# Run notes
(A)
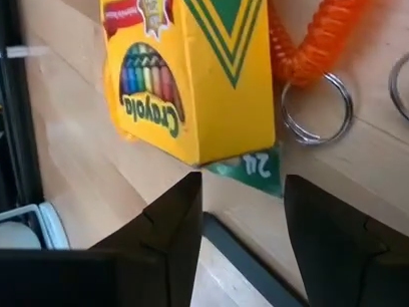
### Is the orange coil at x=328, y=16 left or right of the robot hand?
It's right for the orange coil at x=328, y=16.

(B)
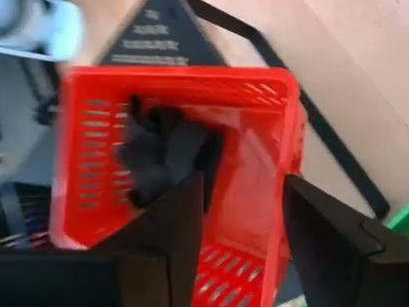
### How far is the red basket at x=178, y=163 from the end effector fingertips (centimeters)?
About 7.3 centimeters.

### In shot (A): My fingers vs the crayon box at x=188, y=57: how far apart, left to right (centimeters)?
Something like 1.6 centimeters to the left.

